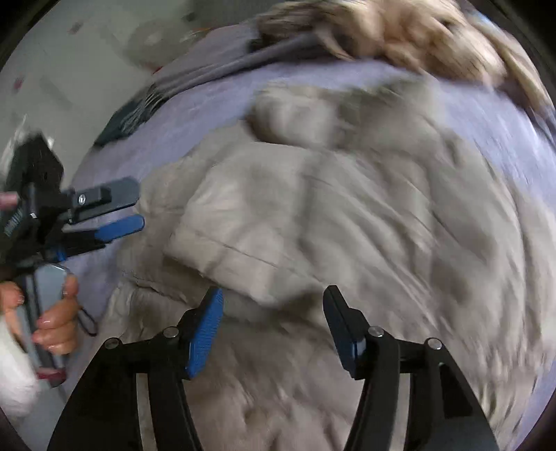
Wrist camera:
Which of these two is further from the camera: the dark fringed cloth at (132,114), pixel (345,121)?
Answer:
The dark fringed cloth at (132,114).
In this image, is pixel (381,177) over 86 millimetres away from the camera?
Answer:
Yes.
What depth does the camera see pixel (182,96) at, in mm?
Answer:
About 473 millimetres.
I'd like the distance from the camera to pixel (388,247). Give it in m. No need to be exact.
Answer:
About 0.14 metres.
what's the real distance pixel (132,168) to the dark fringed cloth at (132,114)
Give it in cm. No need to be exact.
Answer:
About 33 centimetres.
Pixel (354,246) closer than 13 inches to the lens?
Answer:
Yes.
